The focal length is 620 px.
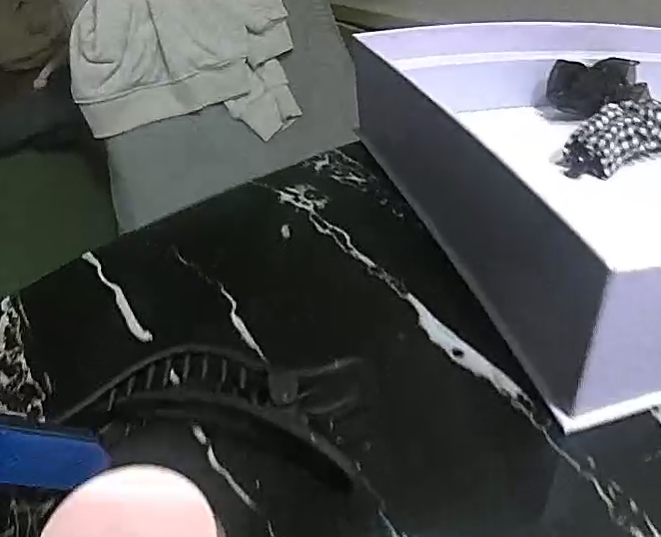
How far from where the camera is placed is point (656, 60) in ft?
1.144

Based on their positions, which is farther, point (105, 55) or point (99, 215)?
point (99, 215)

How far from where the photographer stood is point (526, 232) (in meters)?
0.173

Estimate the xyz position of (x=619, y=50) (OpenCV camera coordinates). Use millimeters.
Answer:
(171, -149, 340)

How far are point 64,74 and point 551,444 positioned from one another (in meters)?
0.948

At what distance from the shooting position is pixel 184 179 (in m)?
0.836

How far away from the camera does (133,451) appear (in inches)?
7.13

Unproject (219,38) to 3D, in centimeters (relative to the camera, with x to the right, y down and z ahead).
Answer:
(-16.3, -34.7, 85.4)

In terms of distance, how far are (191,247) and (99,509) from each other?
15.0 cm

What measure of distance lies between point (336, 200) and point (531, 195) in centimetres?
13.3

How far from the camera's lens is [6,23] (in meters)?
1.772

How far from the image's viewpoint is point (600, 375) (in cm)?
15.8

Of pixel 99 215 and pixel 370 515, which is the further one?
pixel 99 215

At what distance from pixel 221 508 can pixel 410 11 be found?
95.2cm

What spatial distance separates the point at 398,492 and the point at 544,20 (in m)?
0.742

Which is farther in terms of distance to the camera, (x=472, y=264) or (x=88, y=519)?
(x=472, y=264)

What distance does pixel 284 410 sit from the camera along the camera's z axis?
16.3 centimetres

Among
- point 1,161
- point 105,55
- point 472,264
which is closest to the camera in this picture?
point 472,264

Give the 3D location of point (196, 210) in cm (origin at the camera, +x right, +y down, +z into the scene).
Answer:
(-6.5, -3.1, 29.9)

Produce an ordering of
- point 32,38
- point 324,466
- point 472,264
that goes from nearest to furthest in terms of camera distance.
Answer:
1. point 324,466
2. point 472,264
3. point 32,38

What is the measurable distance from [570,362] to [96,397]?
148 mm

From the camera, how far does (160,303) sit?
0.790 ft

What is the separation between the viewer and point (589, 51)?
0.338 m
